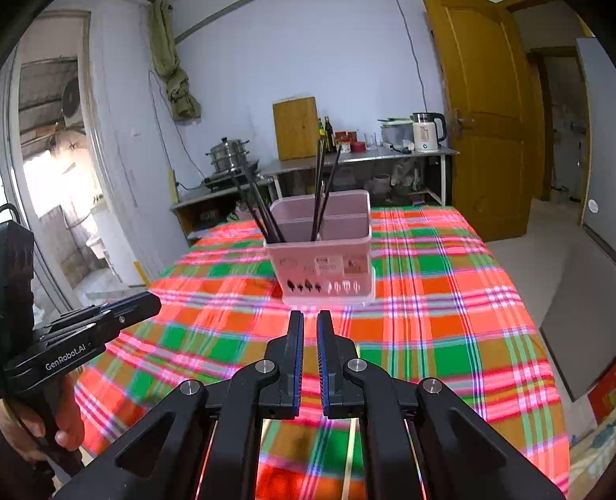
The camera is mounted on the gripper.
Operator: The surface at 114,270: more than 4 metres from the lens or not? Reply YES or NO.
Robot: NO
Operator: The metal counter seen at 361,155: more than 2.3 metres from the lens or not? Reply YES or NO.
Robot: NO
Operator: The kettle seen at 426,131: more than 1.7 metres from the lens or not? Reply YES or NO.
Robot: NO
Operator: The surface at 353,361: more than 0.11 metres from the lens or not? Reply YES or NO.
Robot: NO
Operator: The cutting board seen at 296,127: more than 3 metres from the lens or not? Reply YES or NO.
Robot: NO
Operator: The surface at 296,77: more than 3 metres from the lens or not? Reply YES or NO.
Robot: NO
